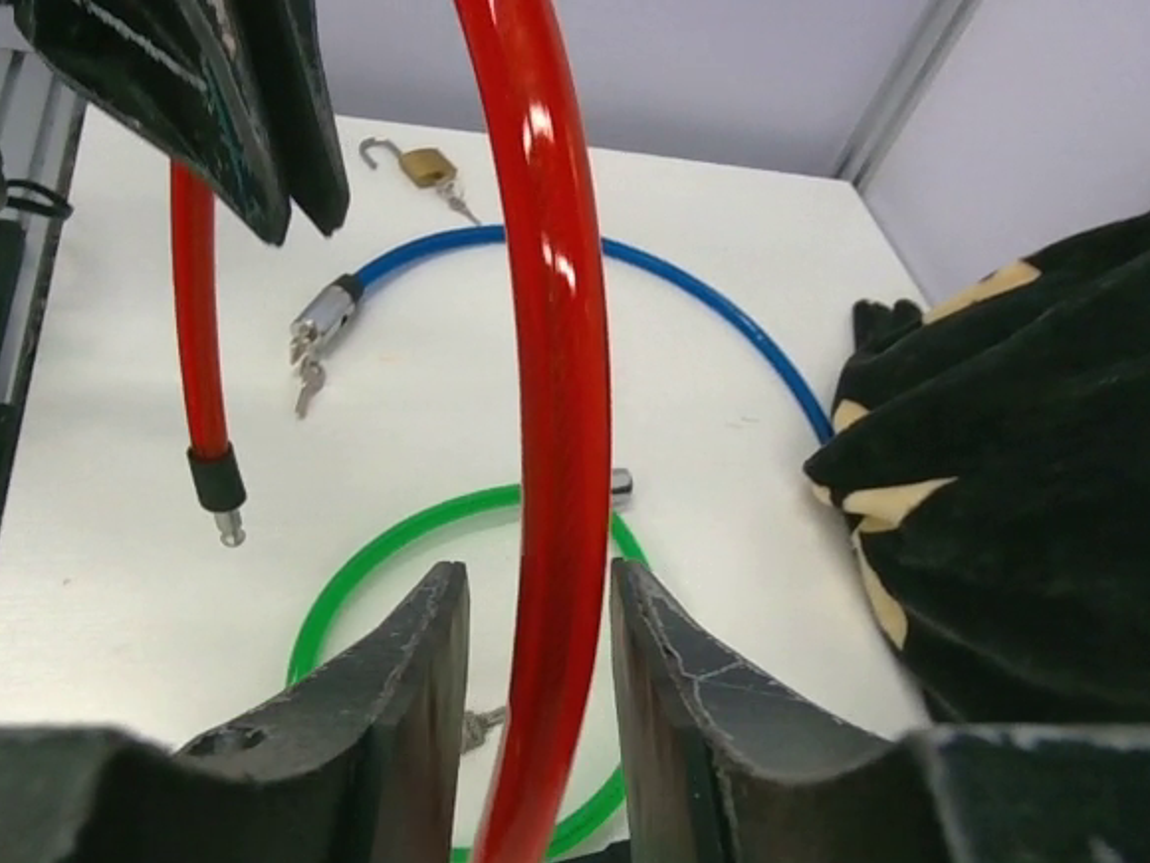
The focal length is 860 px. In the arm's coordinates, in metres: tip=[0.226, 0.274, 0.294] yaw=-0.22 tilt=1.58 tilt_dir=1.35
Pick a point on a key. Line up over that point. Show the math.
Key: pixel (310, 371)
Spot straight below the gripper: (539, 575)
Offset right in the image ≈ -0.074 m
Offset up in the image ≈ 0.309 m
Image right, in the arm's axes = (cos(yaw), sin(yaw)) = (cos(-0.22), sin(-0.22)) = (0.976, -0.218)
Image up, in the arm's axes = (-sin(yaw), cos(yaw)) = (0.218, 0.976)
Move = offset right · image right + offset up · image up = -0.074 · (0.976, -0.218) + 0.309 · (0.218, 0.976) = (-0.005, 0.318) m
New position = tip + move = (0.226, 0.274) + (-0.005, 0.318) = (0.221, 0.592) m
Distance to move = √((-0.005)² + 0.318²) = 0.318 m
Already lined up (within 0.02 m)? 0.318 ≥ 0.02, so no
